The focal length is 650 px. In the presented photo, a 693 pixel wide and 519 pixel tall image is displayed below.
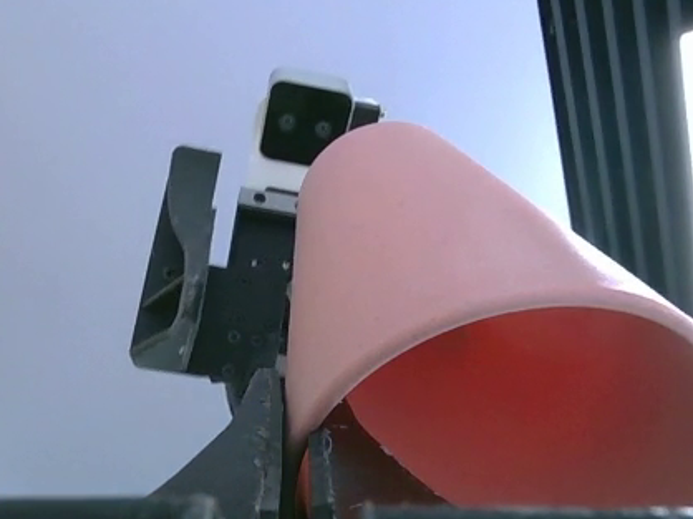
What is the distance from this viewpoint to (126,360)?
798 mm

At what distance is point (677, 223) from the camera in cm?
235.1

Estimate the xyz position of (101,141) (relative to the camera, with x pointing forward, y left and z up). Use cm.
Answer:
(75.1, 28.7, 13.8)

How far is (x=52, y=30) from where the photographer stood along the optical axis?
0.719 meters

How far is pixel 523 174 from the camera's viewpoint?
2.995 feet

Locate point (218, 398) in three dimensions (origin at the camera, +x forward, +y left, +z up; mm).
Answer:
(839, 171, -185)

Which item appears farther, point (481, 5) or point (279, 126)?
point (481, 5)

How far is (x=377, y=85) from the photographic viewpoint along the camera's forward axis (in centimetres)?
83.4

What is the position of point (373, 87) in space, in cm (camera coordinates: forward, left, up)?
(83.3, -3.3, 21.5)

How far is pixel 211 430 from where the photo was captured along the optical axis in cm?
84.3

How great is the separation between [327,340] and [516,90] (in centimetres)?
84.2

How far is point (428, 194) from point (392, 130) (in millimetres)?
56

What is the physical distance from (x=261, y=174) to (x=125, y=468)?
645mm

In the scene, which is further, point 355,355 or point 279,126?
point 279,126

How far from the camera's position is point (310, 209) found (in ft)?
0.590

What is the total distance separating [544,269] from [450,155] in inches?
2.83

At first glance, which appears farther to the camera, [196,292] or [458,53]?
[458,53]

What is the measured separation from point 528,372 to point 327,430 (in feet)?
0.295

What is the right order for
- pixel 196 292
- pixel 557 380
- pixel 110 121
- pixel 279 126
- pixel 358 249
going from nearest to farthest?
pixel 358 249 → pixel 557 380 → pixel 196 292 → pixel 279 126 → pixel 110 121

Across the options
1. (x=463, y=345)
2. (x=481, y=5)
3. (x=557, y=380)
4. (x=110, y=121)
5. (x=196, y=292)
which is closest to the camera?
(x=557, y=380)

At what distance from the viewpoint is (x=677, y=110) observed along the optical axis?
7.251ft

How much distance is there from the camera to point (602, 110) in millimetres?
2572

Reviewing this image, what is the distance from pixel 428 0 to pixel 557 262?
79.6 centimetres
